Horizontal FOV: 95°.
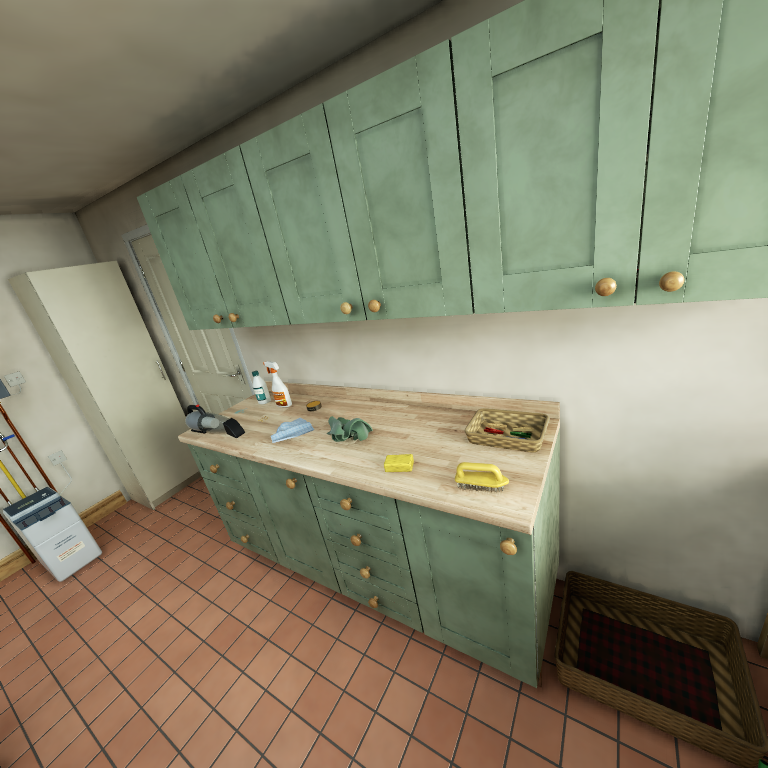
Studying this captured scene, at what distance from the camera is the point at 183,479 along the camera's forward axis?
10.048 ft

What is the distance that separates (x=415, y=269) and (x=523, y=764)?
167.0 centimetres

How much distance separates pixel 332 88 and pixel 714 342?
5.146ft

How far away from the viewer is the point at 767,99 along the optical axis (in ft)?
2.08

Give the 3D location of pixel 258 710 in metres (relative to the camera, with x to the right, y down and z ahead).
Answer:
(-0.518, 1.347, 1.450)

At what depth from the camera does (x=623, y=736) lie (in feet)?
3.90

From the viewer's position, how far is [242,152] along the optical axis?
126.3 cm

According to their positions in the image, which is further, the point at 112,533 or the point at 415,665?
the point at 112,533

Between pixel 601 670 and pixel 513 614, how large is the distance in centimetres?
56.7

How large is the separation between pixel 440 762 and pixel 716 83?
78.37 inches

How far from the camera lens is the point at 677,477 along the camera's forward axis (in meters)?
1.26

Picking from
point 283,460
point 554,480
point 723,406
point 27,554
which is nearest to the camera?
point 723,406

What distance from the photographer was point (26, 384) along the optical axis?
2.51m

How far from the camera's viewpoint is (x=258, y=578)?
6.771 feet

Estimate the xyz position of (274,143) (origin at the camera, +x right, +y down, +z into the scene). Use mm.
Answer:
(-368, -808, 1182)

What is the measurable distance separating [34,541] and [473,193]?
3.11 meters

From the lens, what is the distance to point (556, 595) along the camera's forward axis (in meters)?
1.66

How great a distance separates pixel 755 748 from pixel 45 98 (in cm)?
295.6

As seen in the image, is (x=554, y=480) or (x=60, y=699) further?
(x=60, y=699)

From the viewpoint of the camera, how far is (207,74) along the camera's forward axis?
120.0cm

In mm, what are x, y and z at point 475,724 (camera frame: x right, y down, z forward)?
(335, 1245, 1286)

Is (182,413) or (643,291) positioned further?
(182,413)

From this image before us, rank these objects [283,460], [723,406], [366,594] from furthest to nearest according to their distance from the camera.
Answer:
[366,594], [283,460], [723,406]
